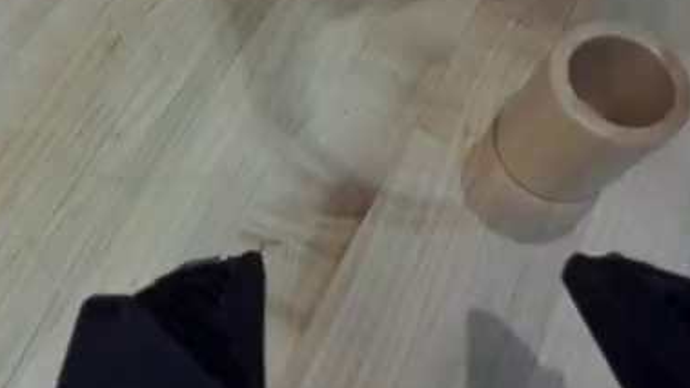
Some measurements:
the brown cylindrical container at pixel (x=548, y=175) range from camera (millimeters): 293
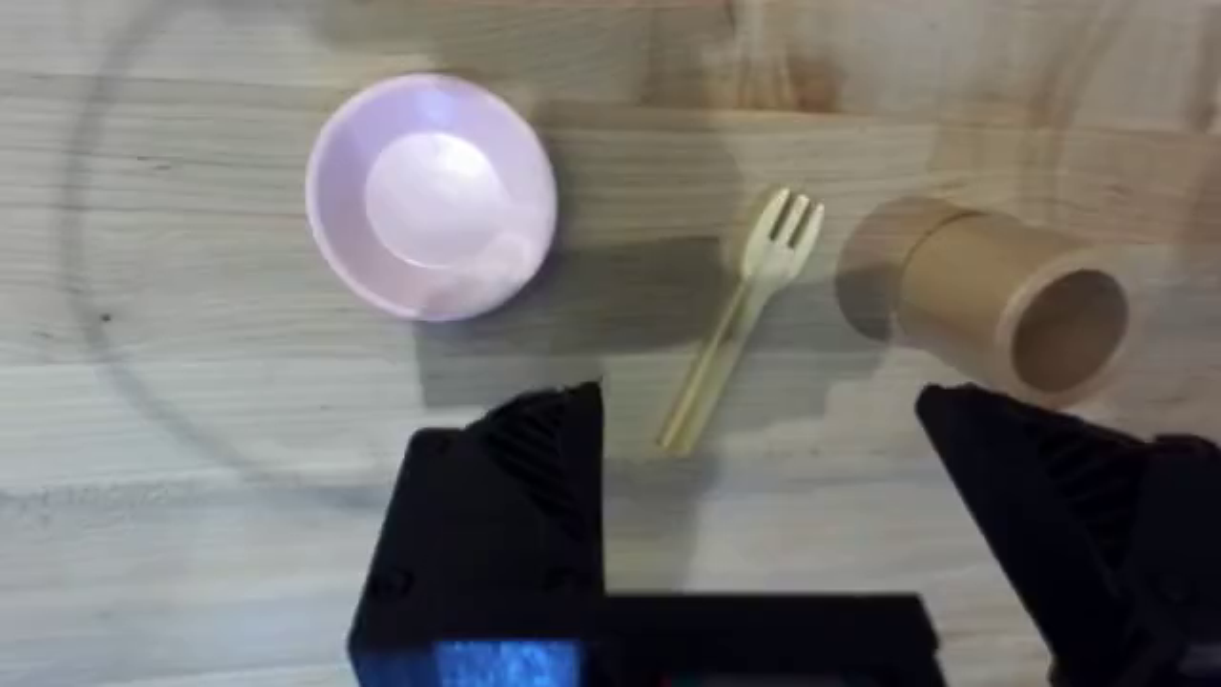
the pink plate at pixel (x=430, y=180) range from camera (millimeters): 230
